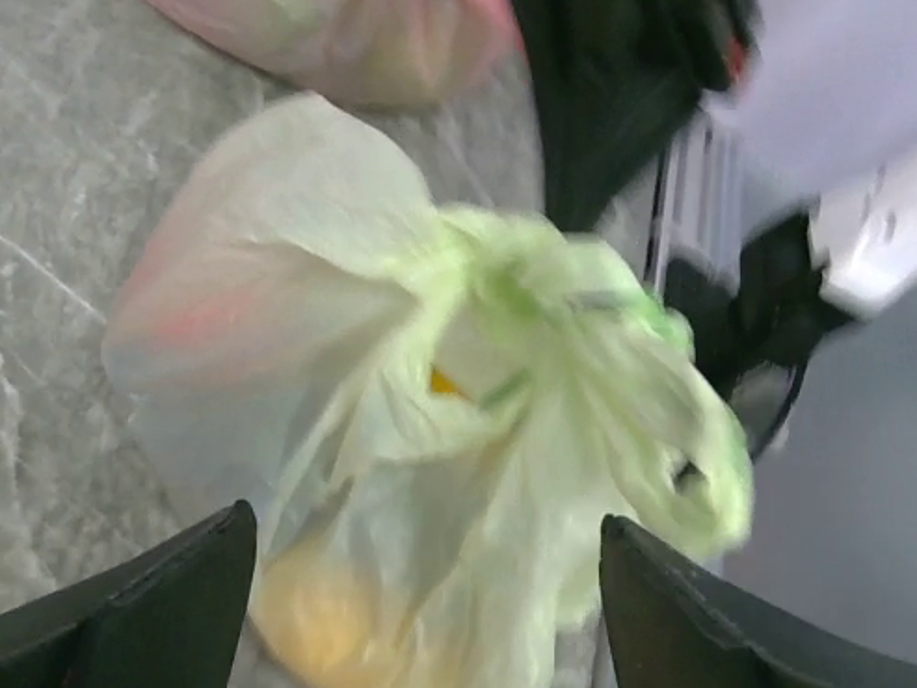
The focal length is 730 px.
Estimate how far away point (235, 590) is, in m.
0.139
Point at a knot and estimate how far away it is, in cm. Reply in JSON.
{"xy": [551, 289], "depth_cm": 24.9}
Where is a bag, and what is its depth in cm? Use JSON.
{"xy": [421, 419], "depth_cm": 28.9}
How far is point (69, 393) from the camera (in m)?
0.360
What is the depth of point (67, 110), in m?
0.408
